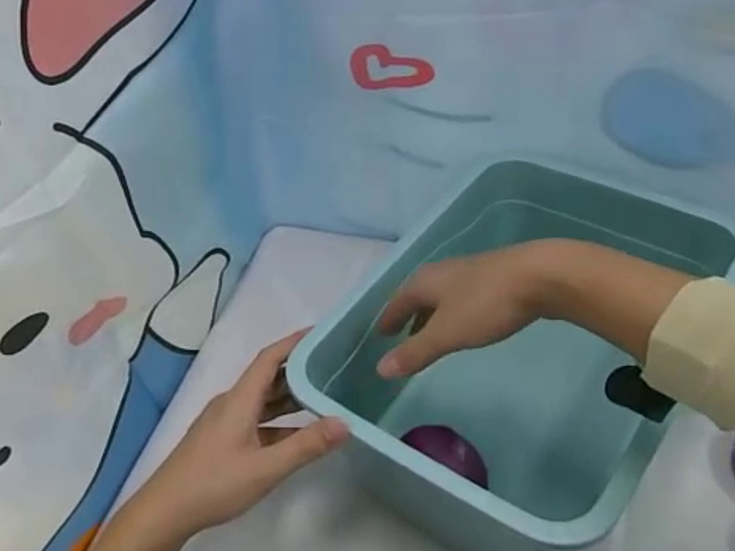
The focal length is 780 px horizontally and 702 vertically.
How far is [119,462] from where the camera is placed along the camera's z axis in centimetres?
66.8

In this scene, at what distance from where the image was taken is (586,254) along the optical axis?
0.434 metres

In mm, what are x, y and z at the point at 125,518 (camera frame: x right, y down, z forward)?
(-146, 161, 486)

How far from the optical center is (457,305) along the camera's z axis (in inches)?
18.60

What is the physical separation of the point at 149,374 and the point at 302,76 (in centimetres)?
32.6

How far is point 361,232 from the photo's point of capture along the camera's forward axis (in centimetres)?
92.6

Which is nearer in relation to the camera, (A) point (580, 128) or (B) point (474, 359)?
(A) point (580, 128)

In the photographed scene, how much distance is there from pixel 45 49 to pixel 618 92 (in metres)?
0.430

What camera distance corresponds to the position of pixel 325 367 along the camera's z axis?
1.927 feet

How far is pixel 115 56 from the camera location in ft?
1.672

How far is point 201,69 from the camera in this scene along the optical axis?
2.070 ft

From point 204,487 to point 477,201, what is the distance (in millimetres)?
349

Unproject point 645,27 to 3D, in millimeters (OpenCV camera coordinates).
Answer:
(202, -200, 558)

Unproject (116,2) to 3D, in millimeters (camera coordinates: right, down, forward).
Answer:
(-168, -203, 490)

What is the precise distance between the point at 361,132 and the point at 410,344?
0.977 feet

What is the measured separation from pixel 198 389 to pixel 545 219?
0.369 metres

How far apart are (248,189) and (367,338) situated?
273 mm

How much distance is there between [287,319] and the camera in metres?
0.840

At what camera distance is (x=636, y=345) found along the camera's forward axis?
16.69 inches

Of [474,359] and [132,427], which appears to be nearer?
[132,427]
